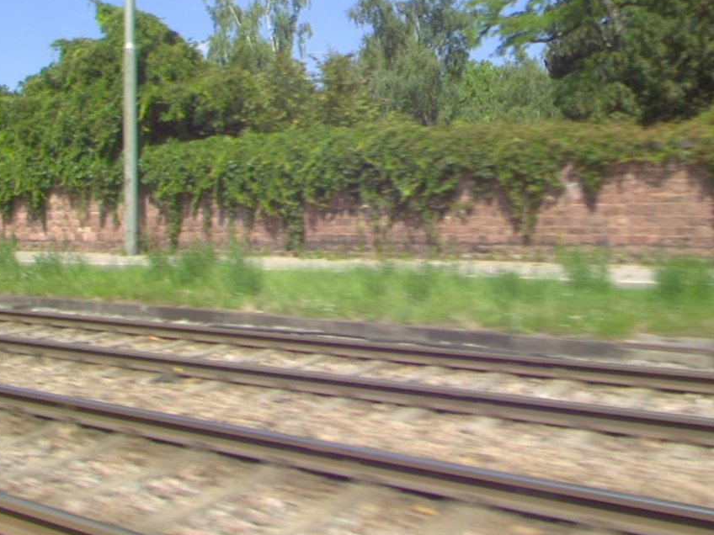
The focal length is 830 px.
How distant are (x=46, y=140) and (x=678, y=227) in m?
15.9

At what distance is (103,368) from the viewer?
7.84 m

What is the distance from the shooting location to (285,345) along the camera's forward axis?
28.9 ft

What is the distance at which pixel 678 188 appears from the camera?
14196 mm

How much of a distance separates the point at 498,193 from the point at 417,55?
22.9 m

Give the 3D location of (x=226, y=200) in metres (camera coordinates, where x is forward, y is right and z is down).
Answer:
(18.93, -2.98, -1.49)

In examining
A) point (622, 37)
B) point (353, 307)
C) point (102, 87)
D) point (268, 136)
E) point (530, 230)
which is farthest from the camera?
point (622, 37)

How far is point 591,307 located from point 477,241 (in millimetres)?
7217

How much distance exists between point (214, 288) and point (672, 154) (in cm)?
813

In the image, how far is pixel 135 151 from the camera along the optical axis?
1995 centimetres

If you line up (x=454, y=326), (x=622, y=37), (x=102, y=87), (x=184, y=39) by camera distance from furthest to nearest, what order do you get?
(x=622, y=37), (x=184, y=39), (x=102, y=87), (x=454, y=326)

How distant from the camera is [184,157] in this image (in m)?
19.5

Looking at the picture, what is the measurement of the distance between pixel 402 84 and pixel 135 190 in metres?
18.7

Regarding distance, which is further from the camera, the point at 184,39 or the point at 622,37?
the point at 622,37

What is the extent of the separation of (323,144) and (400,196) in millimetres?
2123

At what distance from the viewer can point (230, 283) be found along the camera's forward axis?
36.4 ft

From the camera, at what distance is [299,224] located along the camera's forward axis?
59.4 feet

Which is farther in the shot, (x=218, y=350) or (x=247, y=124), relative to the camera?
(x=247, y=124)

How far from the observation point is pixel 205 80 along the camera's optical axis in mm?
20192

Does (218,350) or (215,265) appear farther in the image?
(215,265)

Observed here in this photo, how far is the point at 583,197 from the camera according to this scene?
15048 millimetres

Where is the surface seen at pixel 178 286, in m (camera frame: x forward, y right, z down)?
(11.94, -2.57, 0.26)

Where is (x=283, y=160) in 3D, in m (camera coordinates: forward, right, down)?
(17.95, -1.60, -2.27)
